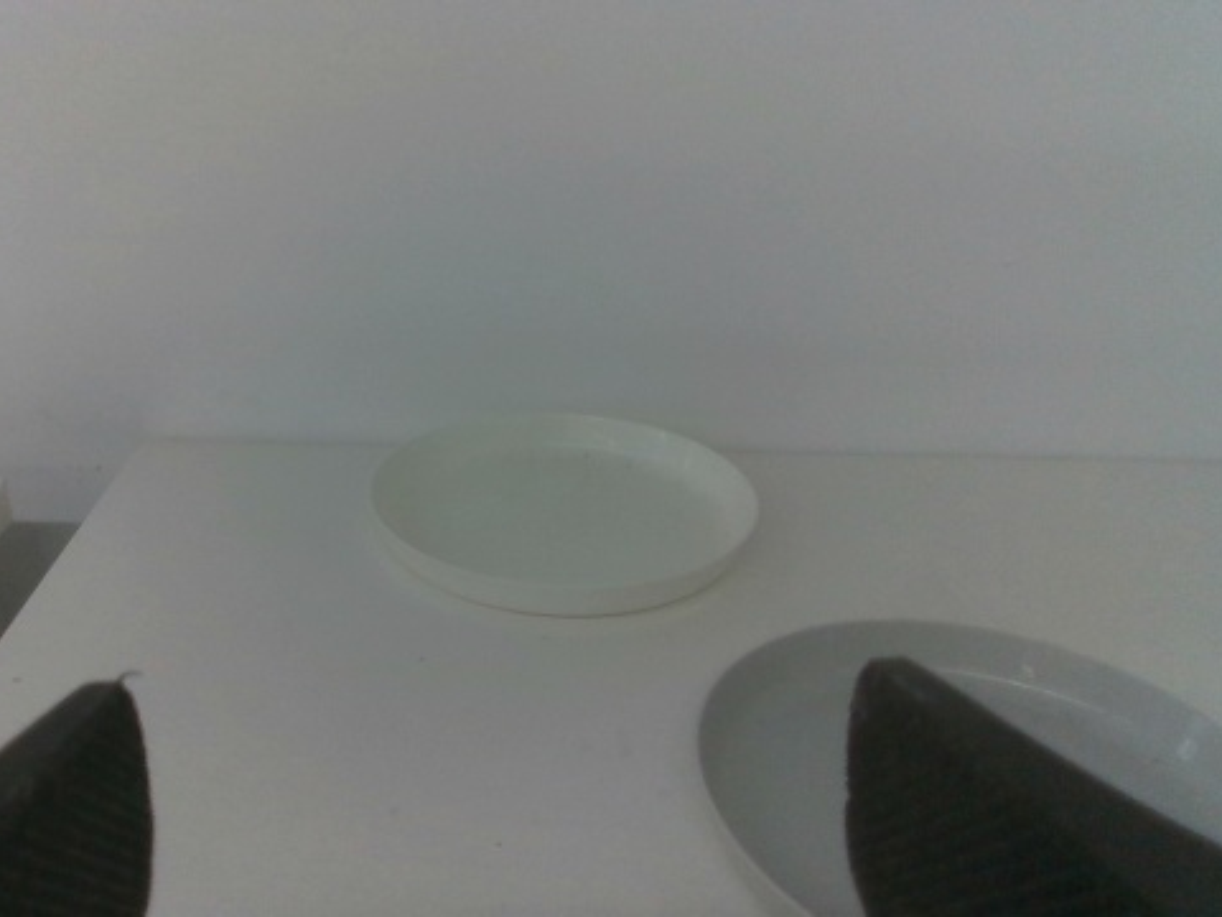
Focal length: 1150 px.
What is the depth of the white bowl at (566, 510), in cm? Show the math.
True span ≈ 17.7 cm
Edge pixels: (378, 515), (757, 515)
Apparent span = 757 − 378 = 379 px
Distance from the camera = focal length × true span ÷ apparent span = 1150 × 17.7 ÷ 379 = 53.7 cm
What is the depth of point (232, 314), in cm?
61.6
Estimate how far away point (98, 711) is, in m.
0.106
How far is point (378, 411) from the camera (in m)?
0.641
